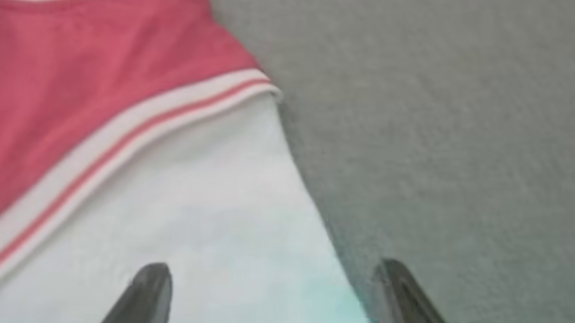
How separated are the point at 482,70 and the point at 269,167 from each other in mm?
98

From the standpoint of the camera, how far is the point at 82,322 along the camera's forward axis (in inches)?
5.29

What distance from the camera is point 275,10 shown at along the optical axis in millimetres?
230

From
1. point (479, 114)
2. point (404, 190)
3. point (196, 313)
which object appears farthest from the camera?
point (479, 114)

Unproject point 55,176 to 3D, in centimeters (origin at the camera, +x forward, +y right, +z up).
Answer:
(15.9, -7.5, -0.5)

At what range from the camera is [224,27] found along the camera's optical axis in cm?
22.1

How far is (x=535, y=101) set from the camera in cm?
19.7

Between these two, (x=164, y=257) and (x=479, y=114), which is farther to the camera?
(x=479, y=114)

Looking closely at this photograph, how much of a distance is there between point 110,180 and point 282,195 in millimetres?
57

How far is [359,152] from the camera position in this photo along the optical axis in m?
0.178

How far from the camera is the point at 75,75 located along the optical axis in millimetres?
184

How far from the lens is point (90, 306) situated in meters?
0.138

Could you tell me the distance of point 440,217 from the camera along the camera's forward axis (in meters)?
0.163

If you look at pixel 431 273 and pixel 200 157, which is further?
pixel 200 157

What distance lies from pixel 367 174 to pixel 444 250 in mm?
36

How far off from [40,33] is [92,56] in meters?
0.027

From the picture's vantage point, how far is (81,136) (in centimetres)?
16.7

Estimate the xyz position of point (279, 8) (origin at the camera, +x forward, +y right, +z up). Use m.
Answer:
(0.231, -0.004, 0.066)

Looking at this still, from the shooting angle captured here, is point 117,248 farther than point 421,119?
No

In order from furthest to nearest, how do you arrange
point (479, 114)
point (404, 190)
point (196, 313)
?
point (479, 114) → point (404, 190) → point (196, 313)

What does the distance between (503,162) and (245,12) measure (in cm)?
12.4

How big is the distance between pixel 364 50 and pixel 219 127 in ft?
0.236

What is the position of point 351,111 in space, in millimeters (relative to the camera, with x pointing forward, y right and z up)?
(190, 24, 18)
